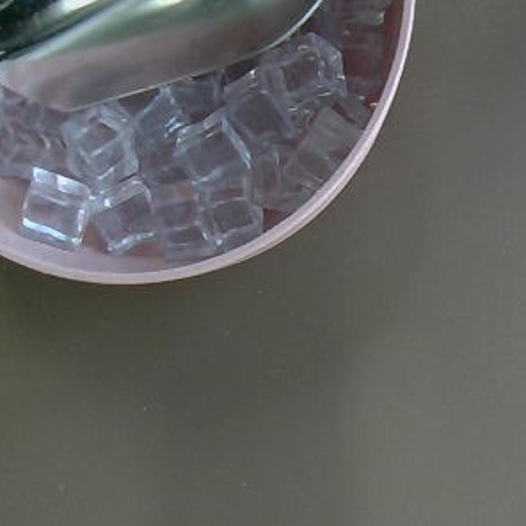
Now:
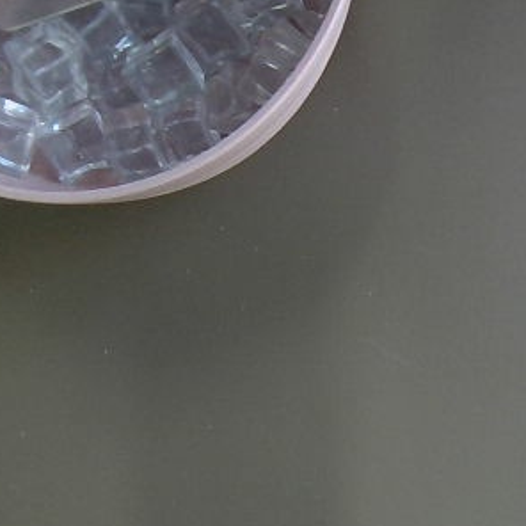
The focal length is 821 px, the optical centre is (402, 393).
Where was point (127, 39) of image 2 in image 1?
[176, 120]
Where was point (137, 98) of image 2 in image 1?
[186, 176]
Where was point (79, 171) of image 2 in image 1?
[126, 241]
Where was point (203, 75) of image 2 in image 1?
[249, 155]
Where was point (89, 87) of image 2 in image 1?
[139, 164]
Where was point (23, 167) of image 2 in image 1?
[75, 240]
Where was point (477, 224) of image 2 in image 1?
[505, 294]
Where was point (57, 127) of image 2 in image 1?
[108, 202]
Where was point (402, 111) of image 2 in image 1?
[435, 183]
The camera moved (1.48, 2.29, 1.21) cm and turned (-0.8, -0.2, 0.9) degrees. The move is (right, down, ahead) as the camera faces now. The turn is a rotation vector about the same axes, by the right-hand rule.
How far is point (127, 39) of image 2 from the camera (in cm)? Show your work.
Match in image 1: (176, 120)
Lens distortion: small
Without the rotation = (176, 120) rotated by (0.8, 0.2, -0.9) degrees = (174, 111)
Disparity in y = 111 - 39 = 72 px
Pixels from centre = 111 - 393 = -282 px
Depth = (focal length * move down - pixels from centre * move ahead) / disparity = (821 * 2.29 - (-282) * 1.21) / 72 = (1880.09 - (-341.22)) / 72 = 2221.31 / 72 = 30.9 cm
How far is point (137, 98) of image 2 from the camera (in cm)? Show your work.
Match in image 1: (186, 176)
Lens distortion: small
Without the rotation = (186, 176) rotated by (0.8, 0.2, -0.9) degrees = (185, 167)
Disparity in y = 167 - 98 = 69 px
Pixels from centre = 167 - 393 = -226 px
Depth = (focal length * move down - pixels from centre * move ahead) / disparity = (821 * 2.29 - (-226) * 1.21) / 69 = (1880.09 - (-273.46)) / 69 = 2153.55 / 69 = 31.2 cm
